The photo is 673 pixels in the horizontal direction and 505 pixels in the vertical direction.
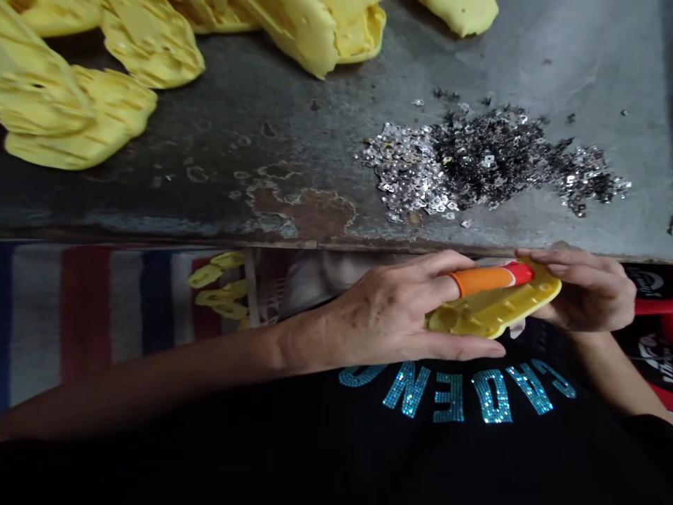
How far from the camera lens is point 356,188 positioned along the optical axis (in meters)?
0.244

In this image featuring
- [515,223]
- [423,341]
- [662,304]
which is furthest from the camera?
[662,304]

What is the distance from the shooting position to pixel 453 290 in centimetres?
11.8

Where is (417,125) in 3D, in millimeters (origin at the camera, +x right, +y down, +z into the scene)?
(80, -183, 233)

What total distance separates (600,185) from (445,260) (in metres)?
0.239

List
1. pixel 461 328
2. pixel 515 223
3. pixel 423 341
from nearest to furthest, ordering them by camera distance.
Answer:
pixel 423 341 → pixel 461 328 → pixel 515 223

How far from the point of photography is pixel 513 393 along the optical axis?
0.384 feet

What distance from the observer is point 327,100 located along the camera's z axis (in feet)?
0.852

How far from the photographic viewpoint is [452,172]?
8.01 inches

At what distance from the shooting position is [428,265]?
0.146 metres

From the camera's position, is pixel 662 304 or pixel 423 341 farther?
pixel 662 304

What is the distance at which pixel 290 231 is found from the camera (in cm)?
25.5

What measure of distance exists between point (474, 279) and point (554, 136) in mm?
271

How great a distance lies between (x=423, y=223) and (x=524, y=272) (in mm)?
122

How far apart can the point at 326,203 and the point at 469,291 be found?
0.183 meters

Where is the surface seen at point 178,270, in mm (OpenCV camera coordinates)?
(-499, 83, 1107)

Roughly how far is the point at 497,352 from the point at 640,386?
0.709 ft

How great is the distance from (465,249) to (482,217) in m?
0.051

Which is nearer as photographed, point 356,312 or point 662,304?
point 356,312

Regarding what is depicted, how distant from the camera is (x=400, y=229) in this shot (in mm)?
228

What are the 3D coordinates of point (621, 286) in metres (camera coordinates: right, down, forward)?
(0.159, 0.028, 0.080)

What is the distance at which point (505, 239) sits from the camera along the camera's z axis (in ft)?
0.645
